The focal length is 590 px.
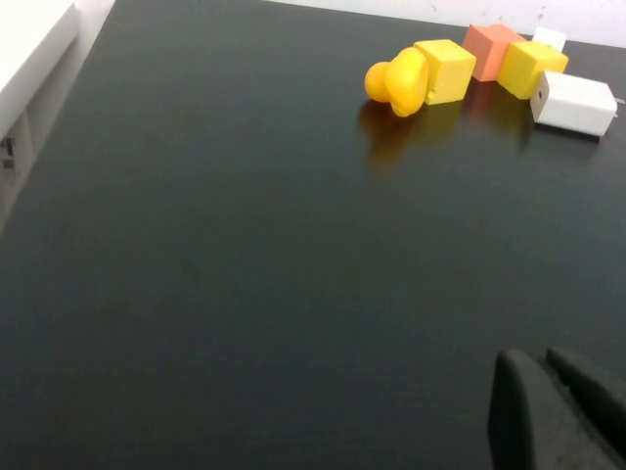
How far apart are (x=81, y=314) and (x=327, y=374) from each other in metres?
0.12

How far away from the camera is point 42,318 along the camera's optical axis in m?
0.27

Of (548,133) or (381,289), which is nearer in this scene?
(381,289)

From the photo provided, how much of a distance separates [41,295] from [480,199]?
0.27 m

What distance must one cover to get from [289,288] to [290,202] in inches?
2.92

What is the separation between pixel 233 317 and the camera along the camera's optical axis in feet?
0.92

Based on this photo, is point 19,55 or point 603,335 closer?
point 603,335

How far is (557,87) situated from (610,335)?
0.25 m

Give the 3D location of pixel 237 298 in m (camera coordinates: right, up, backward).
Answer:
(-0.036, -0.027, -0.290)

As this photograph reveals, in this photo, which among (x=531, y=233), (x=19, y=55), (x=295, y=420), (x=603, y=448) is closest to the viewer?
(x=603, y=448)

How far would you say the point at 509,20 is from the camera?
650mm

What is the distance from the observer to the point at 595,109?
466 millimetres

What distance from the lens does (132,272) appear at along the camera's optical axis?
0.29 m

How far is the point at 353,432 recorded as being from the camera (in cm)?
24.2

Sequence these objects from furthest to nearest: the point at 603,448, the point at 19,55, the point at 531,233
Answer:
the point at 19,55 → the point at 531,233 → the point at 603,448

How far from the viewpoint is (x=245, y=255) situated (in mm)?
316

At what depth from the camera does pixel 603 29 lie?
659 millimetres

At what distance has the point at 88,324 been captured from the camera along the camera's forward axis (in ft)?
0.87

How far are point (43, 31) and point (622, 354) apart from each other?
0.53 meters

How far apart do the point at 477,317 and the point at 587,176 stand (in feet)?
0.61

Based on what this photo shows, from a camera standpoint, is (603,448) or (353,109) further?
(353,109)

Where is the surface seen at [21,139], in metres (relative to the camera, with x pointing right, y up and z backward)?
(-0.286, 0.103, -0.592)

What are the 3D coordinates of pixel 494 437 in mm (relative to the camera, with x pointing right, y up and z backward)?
(35, -37, -114)
